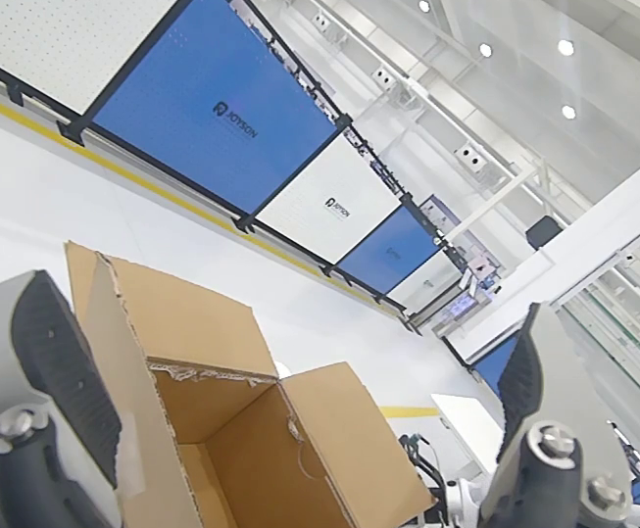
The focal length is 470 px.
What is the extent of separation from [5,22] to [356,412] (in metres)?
2.266

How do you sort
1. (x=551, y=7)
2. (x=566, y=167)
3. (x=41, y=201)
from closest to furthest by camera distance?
(x=41, y=201) < (x=551, y=7) < (x=566, y=167)

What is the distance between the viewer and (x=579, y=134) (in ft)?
22.052

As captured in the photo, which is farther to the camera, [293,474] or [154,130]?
[154,130]

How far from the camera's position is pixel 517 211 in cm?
696.5

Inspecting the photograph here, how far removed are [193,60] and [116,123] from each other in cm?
54.5

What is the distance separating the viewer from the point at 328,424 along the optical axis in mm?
620

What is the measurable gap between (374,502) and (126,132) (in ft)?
8.344

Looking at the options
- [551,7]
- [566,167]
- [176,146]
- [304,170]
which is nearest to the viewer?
[176,146]

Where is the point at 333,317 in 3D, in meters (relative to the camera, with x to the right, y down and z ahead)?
(0.118, 0.449, 3.889)

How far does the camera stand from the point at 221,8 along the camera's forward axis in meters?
2.391

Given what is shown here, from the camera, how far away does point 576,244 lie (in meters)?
5.660

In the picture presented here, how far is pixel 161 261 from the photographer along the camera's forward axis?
2.301 m

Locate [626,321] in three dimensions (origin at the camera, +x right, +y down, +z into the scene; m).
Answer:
(4.592, 0.873, 7.107)

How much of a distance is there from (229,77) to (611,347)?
6.954 m

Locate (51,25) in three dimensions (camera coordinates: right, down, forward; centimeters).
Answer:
(-120.3, -107.1, 203.0)

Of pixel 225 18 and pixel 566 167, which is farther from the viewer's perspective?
pixel 566 167

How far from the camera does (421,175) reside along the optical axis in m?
6.995

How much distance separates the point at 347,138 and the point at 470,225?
12.740 feet

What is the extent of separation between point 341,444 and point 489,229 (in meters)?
6.774

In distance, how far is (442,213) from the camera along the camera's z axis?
22.249 feet

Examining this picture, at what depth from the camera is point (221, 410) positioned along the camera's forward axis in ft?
2.021

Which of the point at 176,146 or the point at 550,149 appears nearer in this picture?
the point at 176,146
